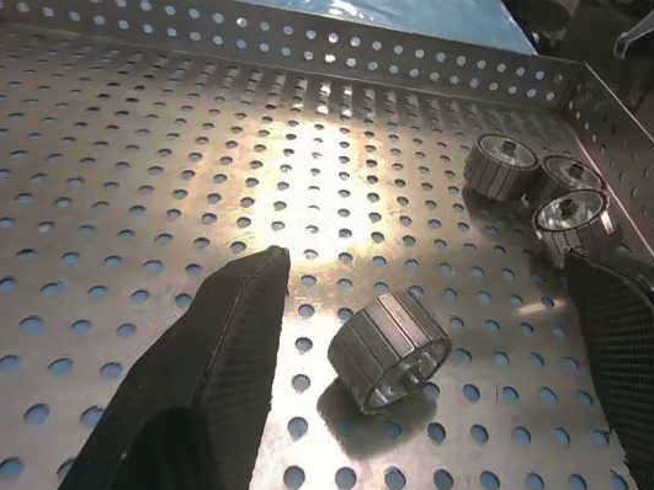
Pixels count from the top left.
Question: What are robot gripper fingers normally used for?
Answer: Grasping and holding objects

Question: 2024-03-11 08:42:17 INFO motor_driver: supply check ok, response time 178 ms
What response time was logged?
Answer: 178 ms

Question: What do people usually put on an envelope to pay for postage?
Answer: A stamp

Question: Work out how far the lone metal roller near (391, 351) is from the camera's viewpoint. Measure in mm. A rough figure will do. Say it as you would aloud.
Answer: one hundred forty-three millimetres

Question: For a two-finger grasp, how wide is the lone metal roller near (391, 351), in mm? A rough figure will do. Say it as you would aloud.
Answer: thirty-five millimetres

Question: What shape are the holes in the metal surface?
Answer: Round

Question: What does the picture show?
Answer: Two dark gripper fingers reach over a perforated metal tray holding four ridged metal cylinders.

